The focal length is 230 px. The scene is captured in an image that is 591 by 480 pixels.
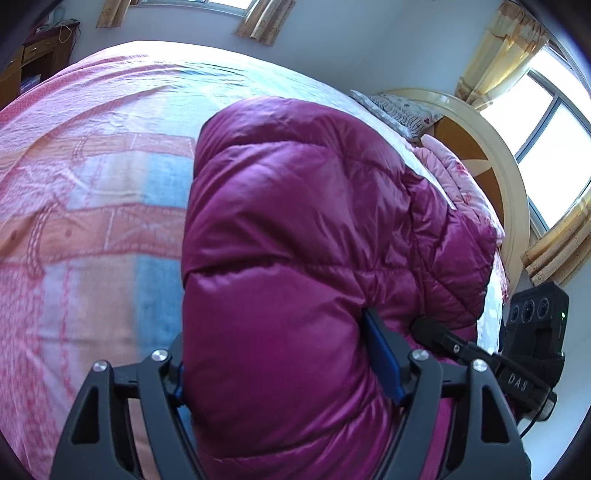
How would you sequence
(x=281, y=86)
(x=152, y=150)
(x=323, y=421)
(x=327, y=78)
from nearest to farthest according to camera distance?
(x=323, y=421)
(x=152, y=150)
(x=281, y=86)
(x=327, y=78)

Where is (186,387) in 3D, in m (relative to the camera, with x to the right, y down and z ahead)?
(-0.040, 0.053, 0.070)

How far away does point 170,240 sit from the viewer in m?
0.132

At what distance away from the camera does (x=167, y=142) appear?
0.598ft

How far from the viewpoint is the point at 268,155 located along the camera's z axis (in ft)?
0.334

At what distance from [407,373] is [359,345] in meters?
0.031

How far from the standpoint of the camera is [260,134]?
0.112 metres

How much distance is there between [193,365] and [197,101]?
35.0cm

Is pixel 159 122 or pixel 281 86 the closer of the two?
pixel 159 122

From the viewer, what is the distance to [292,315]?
0.080 metres

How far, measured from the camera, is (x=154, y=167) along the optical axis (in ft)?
0.518

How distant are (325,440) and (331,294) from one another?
0.062m

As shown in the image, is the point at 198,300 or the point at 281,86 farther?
the point at 281,86

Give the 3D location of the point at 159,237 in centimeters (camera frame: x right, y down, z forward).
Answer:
(-8.3, -0.9, 12.9)

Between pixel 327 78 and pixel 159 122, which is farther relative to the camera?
pixel 327 78

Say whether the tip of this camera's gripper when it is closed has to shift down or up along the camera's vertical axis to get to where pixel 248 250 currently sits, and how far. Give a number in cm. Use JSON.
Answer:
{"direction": "up", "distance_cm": 3.5}

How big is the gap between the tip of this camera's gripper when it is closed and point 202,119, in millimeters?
254

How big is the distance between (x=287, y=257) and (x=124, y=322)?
91mm

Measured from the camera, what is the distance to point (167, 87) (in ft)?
0.862

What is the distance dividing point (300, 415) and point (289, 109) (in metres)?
0.156

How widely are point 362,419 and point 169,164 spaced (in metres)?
0.219

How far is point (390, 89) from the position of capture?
1.464 meters

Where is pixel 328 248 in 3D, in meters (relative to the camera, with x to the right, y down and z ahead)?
(0.017, -0.002, 0.100)

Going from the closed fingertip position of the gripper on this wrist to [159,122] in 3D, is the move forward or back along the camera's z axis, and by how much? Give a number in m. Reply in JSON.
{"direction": "forward", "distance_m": 0.066}

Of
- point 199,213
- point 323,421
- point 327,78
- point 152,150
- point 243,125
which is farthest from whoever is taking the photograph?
point 327,78

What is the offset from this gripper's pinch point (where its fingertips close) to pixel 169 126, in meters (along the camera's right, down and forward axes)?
(-0.133, -0.174, 0.069)

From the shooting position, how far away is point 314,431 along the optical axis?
0.210 ft
